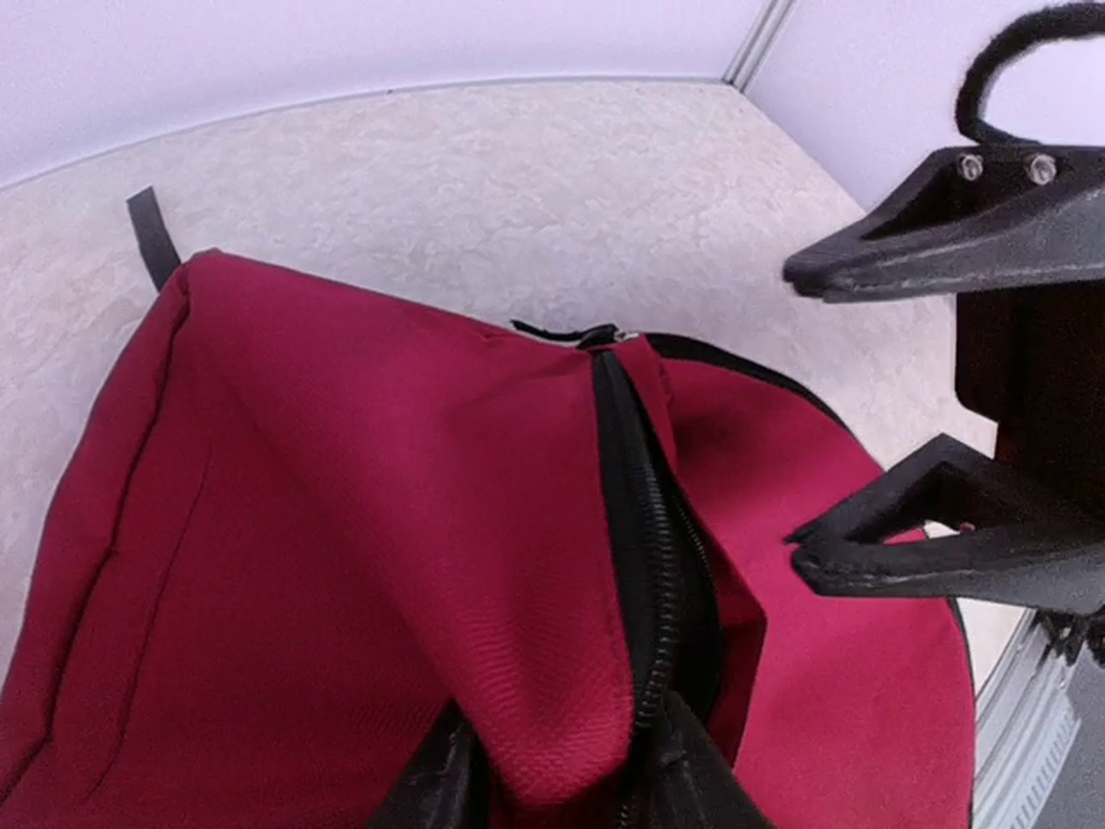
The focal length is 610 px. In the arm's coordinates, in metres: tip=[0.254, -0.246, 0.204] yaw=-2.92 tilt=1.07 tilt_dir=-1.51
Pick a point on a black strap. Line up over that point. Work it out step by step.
Black strap: at (156, 242)
Going straight down, the gripper lands at: (561, 717)
Gap right in the picture ≈ -0.233 m
Gap up in the picture ≈ 0.290 m
Picture right, in the arm's axes = (cos(yaw), sin(yaw)) = (cos(-2.92), sin(-2.92)) = (-0.976, -0.220)
Picture up, in the arm's axes = (-sin(yaw), cos(yaw)) = (0.220, -0.976)
Move = gap right × picture right + gap up × picture up = -0.233 × (-0.976, -0.220) + 0.290 × (0.220, -0.976) = (0.291, -0.232) m
New position = tip + move = (0.254, -0.246) + (0.291, -0.232) = (0.545, -0.478) m
Distance to move = √(0.291² + (-0.232)²) = 0.372 m
Lined up to begin with (within 0.02 m)? 0.372 ≥ 0.02, so no
